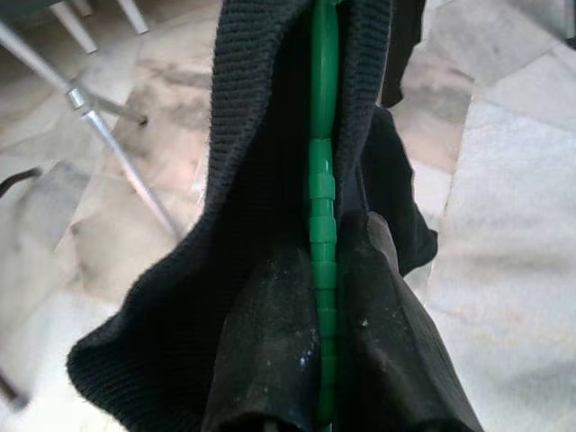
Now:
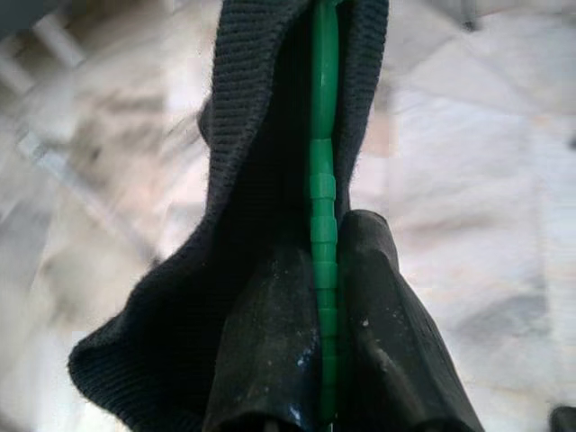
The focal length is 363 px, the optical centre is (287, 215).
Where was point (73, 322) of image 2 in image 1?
[90, 290]
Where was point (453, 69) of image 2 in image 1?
[544, 88]
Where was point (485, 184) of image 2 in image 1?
[565, 222]
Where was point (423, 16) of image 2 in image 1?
[517, 26]
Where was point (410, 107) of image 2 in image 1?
[488, 123]
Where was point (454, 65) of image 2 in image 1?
[546, 83]
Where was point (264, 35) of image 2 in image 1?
on the gripper
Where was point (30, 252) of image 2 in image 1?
[62, 211]
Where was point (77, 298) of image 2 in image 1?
[99, 266]
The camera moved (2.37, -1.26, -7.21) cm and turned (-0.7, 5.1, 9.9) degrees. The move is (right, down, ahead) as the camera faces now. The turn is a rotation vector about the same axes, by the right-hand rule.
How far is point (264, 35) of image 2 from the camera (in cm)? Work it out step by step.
In image 1: it moves with the camera, so can't triangulate
Depth by eye ≈ 6.4 cm
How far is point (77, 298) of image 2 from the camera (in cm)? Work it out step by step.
In image 1: (99, 266)
Lens distortion: small
Without the rotation = (99, 266) rotated by (0.7, -5.1, -9.9) degrees = (69, 300)
Parallax in x = 69 - 77 = -8 px, too small to triangulate
Depth by eye ≈ 84.5 cm
